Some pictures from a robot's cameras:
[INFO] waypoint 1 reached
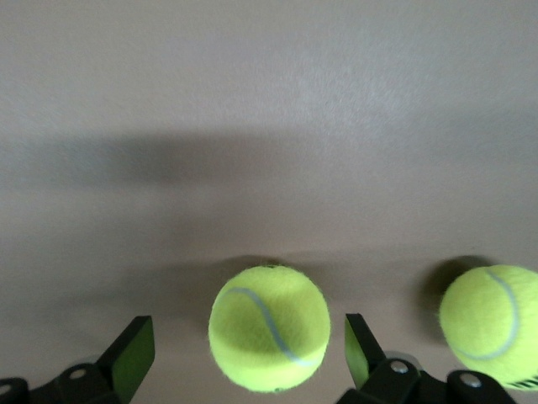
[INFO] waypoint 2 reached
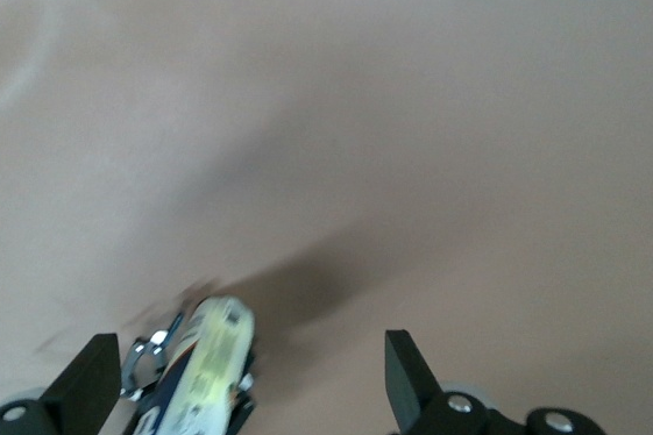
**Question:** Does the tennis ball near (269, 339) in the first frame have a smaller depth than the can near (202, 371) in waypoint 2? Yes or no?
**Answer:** yes

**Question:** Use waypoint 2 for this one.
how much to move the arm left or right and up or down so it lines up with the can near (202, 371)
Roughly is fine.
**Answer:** left 2 inches, then down 6 inches

